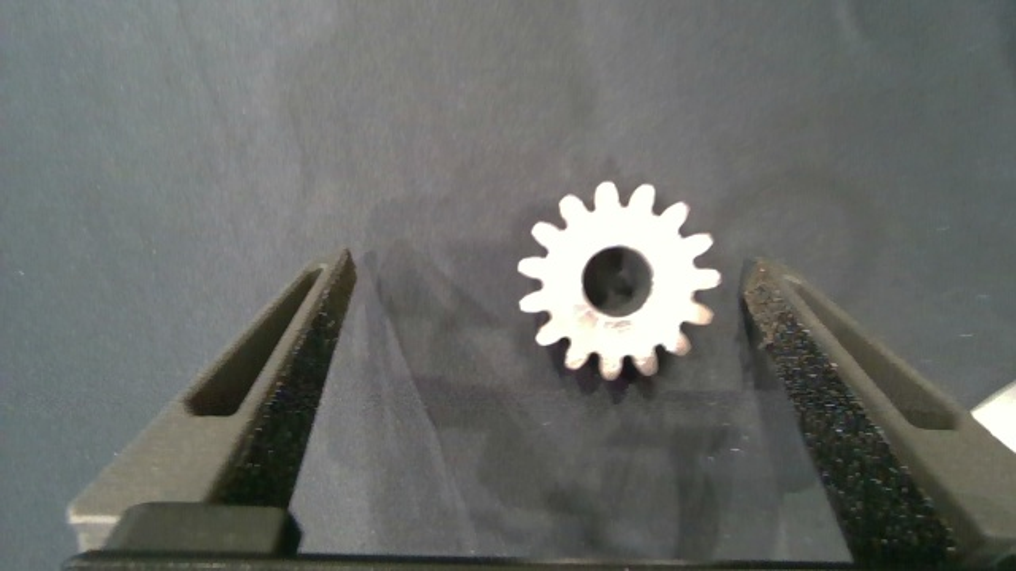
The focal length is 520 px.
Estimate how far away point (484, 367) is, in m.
0.140
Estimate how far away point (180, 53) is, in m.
0.141
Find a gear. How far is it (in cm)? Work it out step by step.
Position in the image: (608, 232)
Edge pixels: (544, 284), (720, 276)
Size in pixels = sqrt((720 - 544)^2 + (284 - 276)^2) = 176 px
Physical size: about 3.7 cm
Distance = focal length * physical size / size in pixels = 520 * 3.7 / 176 = 10.9 cm
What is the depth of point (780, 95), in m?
0.130
